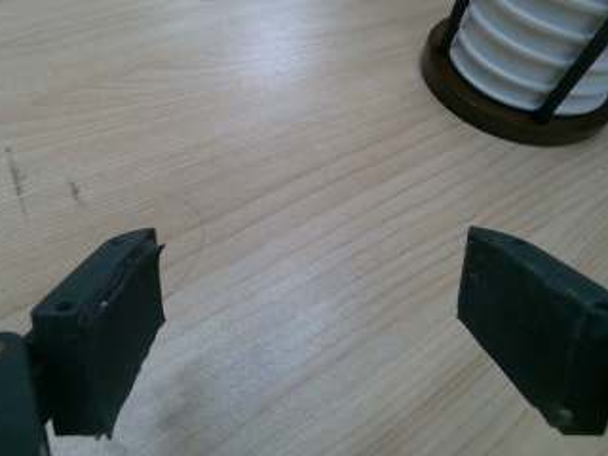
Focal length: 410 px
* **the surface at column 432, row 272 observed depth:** 6.7 in
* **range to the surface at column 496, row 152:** 8.5 in
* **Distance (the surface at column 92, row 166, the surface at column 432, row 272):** 6.0 in
